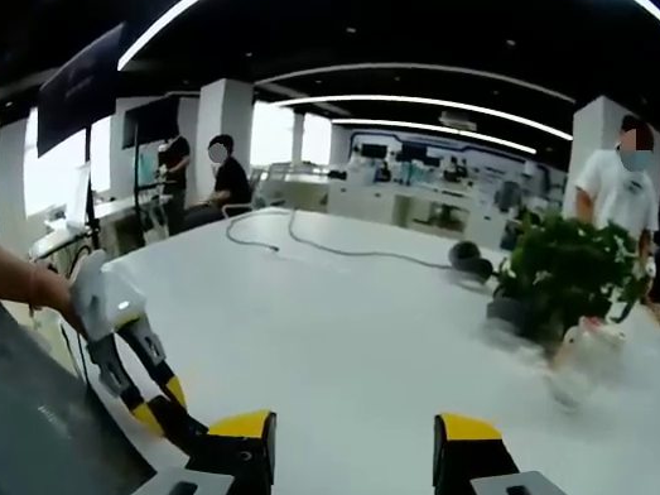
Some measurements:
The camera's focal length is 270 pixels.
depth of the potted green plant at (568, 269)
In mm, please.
343 mm
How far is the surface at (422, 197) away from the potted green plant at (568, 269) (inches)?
100.4 in
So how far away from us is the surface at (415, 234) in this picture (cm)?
107.9 cm
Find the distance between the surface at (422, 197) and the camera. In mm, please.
2761 mm
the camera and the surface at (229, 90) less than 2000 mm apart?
nope
